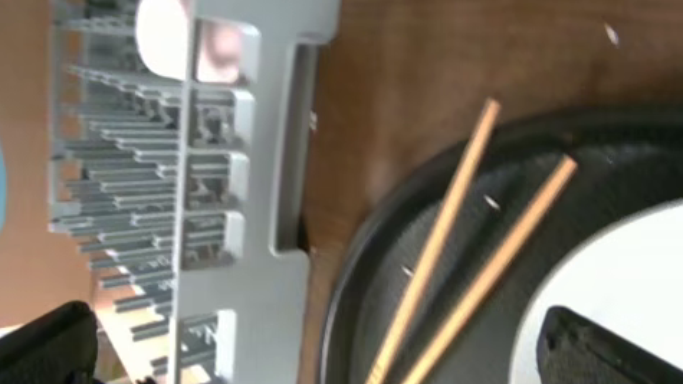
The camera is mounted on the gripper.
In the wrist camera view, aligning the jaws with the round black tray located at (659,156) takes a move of 0.13 meters to the right and 0.00 meters up.
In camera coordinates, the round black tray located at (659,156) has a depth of 0.17 meters.
